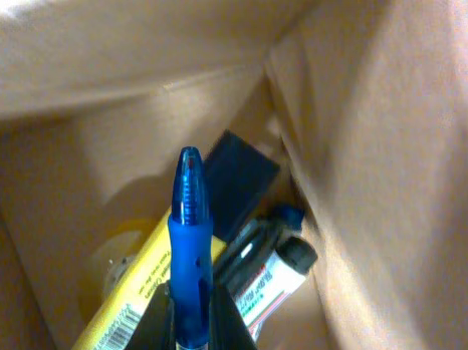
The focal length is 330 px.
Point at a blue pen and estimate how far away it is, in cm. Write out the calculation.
Position in the image: (189, 220)
Edge pixels: (172, 254), (210, 254)
Size in pixels = 210 - 172 = 38 px
Physical size ≈ 1.0 cm
Distance from the camera = focal length * physical size / size in pixels = 330 * 1.0 / 38 = 8.7 cm
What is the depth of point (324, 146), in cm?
10.1
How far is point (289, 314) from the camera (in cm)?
15.4
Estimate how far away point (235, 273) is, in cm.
12.3
